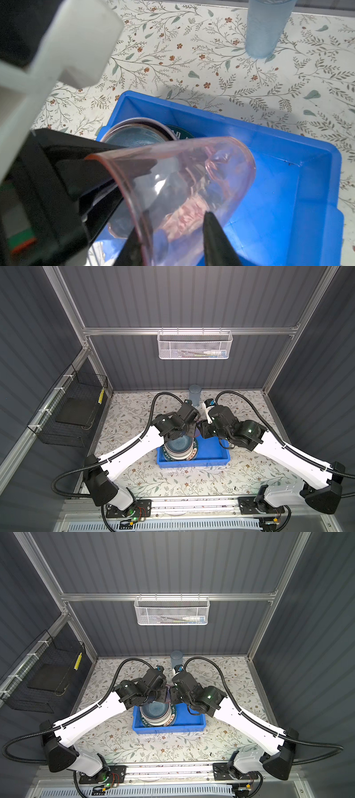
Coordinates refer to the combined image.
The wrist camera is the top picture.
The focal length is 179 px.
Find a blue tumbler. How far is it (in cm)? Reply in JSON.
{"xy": [269, 13], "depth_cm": 30.7}
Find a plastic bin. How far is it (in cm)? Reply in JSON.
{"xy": [319, 145], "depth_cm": 24.4}
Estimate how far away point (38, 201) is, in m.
0.071
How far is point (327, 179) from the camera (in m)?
0.232
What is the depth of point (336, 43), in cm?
39.1
